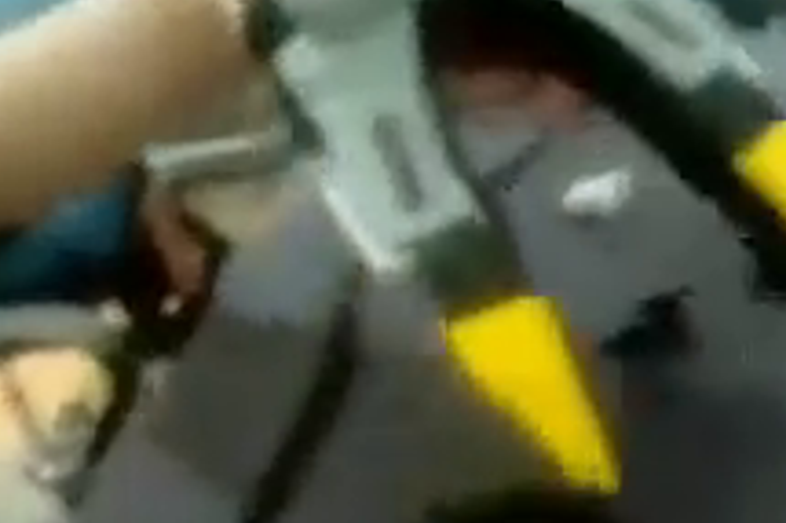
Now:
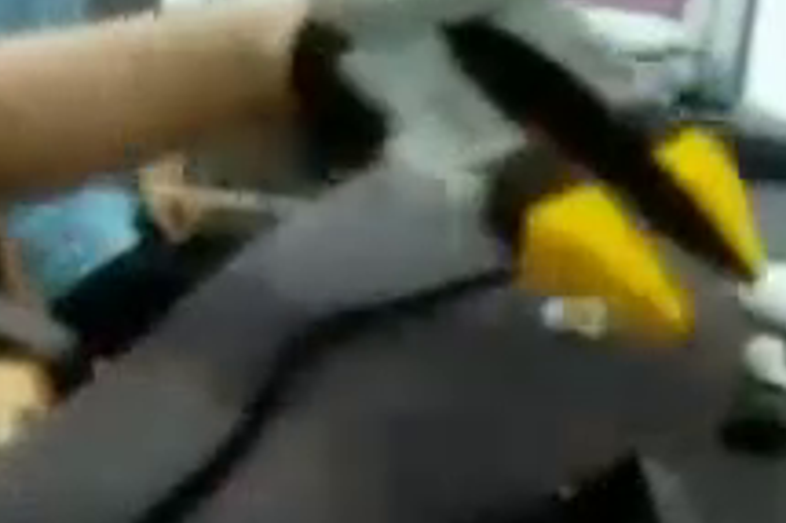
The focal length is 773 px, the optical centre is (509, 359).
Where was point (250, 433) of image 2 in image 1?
[326, 388]
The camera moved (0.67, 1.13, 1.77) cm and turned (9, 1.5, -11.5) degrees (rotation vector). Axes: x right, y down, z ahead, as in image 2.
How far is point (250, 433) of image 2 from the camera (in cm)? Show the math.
Match in image 1: (326, 388)
Lens distortion: too large to triangulate
Estimated depth: about 20.1 cm
